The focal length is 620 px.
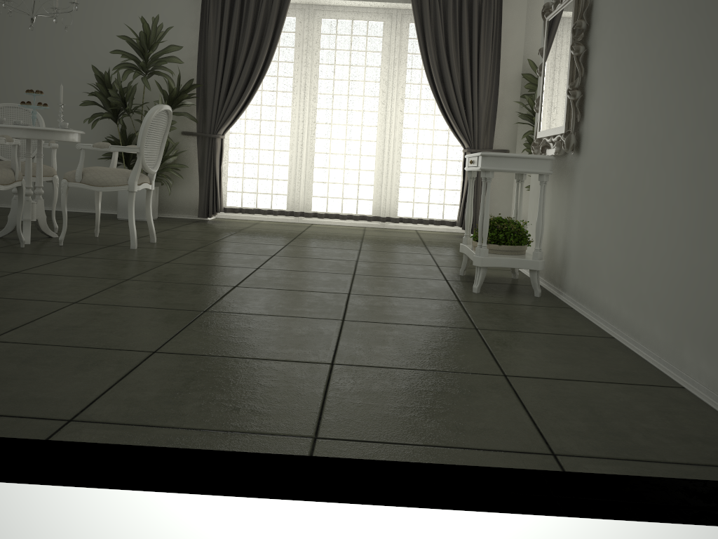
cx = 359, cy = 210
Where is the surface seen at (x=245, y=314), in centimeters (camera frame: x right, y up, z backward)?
(-50, -46, -274)

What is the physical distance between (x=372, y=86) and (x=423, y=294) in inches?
152

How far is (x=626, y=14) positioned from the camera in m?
2.86

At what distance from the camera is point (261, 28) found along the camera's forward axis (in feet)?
21.7

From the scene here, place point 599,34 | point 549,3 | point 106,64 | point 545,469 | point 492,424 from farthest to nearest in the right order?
point 106,64, point 549,3, point 599,34, point 492,424, point 545,469

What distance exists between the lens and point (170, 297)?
2983 millimetres

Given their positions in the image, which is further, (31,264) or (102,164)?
(102,164)

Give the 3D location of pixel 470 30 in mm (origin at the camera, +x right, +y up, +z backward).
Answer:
(1187, 1925, -6612)

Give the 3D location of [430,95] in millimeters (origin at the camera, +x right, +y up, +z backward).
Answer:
(790, 1272, -6802)

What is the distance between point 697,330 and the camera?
208cm

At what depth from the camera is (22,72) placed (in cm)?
696

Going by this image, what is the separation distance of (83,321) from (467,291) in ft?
6.71

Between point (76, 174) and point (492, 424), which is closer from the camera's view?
point (492, 424)

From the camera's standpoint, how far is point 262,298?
3.07 metres

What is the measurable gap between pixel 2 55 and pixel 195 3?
227 cm

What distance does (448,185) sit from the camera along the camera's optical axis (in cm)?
686

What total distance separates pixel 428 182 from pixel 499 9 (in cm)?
199

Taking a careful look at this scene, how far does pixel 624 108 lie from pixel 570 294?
1.11 m

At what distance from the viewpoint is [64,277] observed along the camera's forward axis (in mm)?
3305

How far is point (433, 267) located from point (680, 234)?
231cm

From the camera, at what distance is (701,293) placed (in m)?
2.07

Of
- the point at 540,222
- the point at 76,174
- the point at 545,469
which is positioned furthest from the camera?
the point at 76,174
